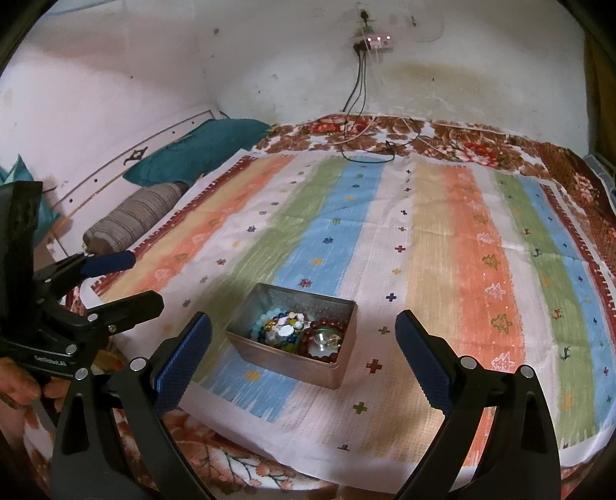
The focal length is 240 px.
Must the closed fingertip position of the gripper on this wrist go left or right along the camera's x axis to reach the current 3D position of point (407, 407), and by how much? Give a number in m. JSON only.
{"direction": "right", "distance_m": 0.113}

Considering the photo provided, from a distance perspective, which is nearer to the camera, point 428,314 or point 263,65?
point 428,314

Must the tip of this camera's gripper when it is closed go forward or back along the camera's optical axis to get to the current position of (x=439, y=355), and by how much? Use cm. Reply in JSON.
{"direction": "back", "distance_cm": 5.6}

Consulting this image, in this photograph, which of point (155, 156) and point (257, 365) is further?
point (155, 156)

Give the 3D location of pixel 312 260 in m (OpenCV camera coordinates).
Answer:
(0.009, 0.017, 0.434)

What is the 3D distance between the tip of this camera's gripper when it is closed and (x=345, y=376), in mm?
182

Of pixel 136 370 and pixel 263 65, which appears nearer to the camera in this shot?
pixel 136 370

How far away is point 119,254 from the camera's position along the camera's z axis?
0.568ft

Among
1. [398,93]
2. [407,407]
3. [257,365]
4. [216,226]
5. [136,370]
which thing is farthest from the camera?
[398,93]

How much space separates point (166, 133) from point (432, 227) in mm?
1241

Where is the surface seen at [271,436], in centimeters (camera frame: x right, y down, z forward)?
(-4.0, 20.4, 19.9)

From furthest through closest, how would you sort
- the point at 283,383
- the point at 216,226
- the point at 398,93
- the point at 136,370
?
the point at 398,93
the point at 216,226
the point at 283,383
the point at 136,370

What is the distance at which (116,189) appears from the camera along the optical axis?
2.486ft

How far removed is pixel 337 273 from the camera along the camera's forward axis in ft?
1.312

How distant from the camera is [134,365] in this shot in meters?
0.062

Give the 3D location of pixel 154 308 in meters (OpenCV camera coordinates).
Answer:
(-0.095, 0.036, 0.123)

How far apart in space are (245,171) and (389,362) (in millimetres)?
811

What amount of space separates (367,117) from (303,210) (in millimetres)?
697

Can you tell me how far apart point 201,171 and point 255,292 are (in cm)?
71.7

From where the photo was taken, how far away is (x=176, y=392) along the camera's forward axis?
68mm

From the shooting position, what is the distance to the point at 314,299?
0.299 m

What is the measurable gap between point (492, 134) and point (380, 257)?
2.929ft

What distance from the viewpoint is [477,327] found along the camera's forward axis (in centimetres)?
26.7

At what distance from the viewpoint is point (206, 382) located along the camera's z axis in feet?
0.869

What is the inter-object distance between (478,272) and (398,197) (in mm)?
276

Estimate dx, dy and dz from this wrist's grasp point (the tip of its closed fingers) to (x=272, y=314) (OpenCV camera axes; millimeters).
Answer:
(-53, 58, 218)

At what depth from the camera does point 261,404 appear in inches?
9.32
